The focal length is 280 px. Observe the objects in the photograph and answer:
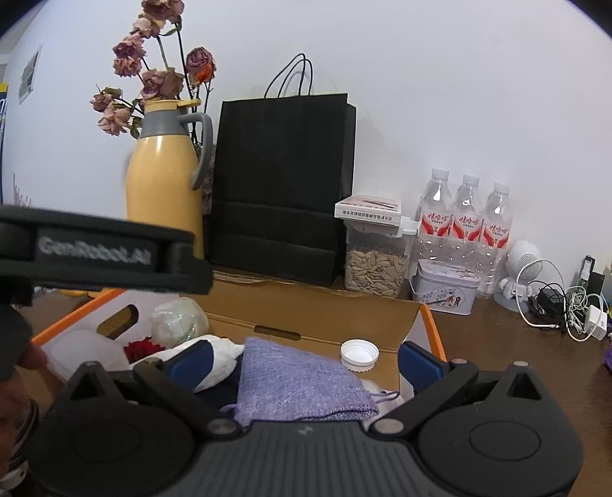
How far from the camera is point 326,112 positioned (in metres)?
0.40

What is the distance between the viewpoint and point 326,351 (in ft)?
1.03

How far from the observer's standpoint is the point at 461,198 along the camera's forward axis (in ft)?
1.49

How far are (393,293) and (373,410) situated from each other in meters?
0.31

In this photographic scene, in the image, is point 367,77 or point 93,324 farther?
point 367,77

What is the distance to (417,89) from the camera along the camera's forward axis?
1.405 ft

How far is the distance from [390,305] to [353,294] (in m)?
0.04

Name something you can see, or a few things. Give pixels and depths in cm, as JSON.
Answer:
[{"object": "bag", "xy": [279, 184], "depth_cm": 46.8}, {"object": "pouch", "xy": [298, 382], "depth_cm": 19.8}]

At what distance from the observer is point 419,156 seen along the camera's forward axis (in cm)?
47.6

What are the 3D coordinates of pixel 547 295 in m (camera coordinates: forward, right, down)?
(0.413, 0.477, 0.039)

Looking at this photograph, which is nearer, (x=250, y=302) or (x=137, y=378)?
(x=137, y=378)

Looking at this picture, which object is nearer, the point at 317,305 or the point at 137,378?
the point at 137,378

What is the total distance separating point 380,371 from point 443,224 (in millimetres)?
305

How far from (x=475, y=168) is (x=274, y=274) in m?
0.44

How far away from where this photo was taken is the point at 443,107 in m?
0.42

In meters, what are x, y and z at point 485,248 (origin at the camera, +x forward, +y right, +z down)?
(0.442, 0.324, -0.050)

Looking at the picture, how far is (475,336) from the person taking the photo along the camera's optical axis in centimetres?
35.6

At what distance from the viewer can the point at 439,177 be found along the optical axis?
45.0 centimetres
